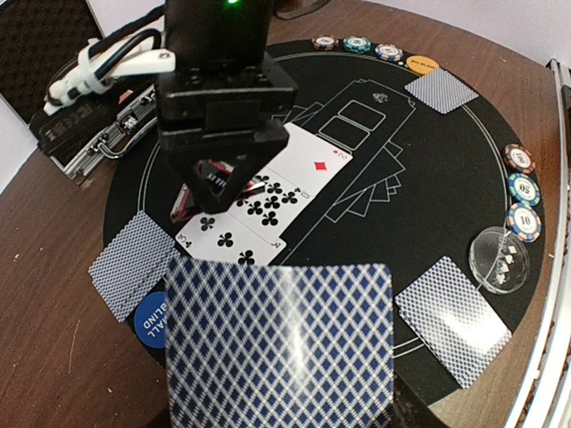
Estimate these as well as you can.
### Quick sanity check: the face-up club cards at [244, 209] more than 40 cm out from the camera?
No

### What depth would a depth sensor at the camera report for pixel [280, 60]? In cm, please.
38.4

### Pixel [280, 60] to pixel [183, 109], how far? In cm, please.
32.4

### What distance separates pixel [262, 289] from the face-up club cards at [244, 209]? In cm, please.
20.2

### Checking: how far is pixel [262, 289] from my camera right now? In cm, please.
6.8

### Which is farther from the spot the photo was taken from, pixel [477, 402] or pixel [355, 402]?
pixel [477, 402]

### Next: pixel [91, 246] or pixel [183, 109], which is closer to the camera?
pixel [183, 109]

